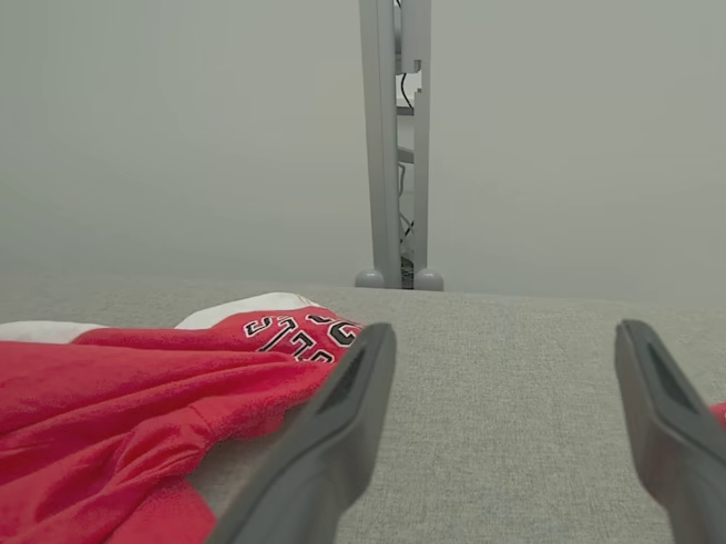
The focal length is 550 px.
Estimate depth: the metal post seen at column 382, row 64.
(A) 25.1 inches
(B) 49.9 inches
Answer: (A) 25.1 inches
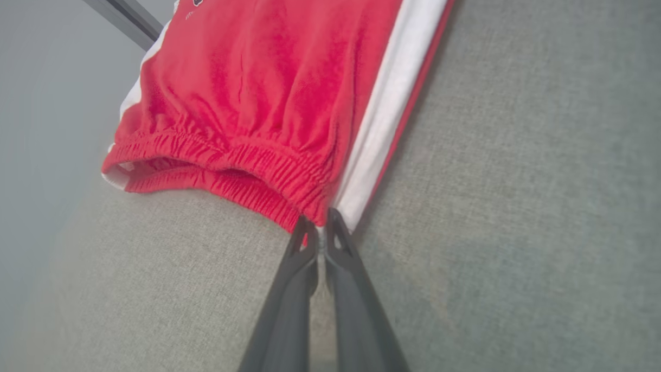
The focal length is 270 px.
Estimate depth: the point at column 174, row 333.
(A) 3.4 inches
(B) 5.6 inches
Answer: (B) 5.6 inches
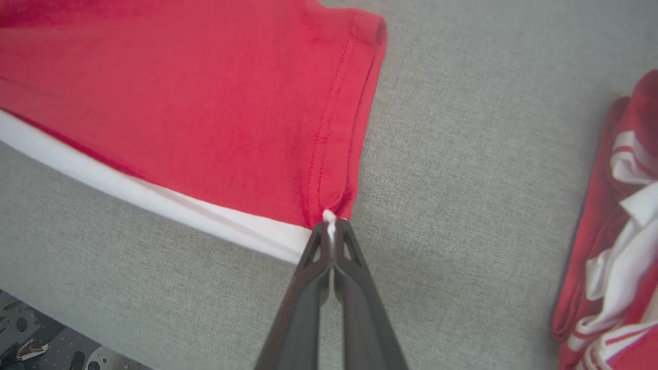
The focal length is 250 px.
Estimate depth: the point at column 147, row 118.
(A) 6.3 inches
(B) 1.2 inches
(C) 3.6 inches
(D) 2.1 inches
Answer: (A) 6.3 inches
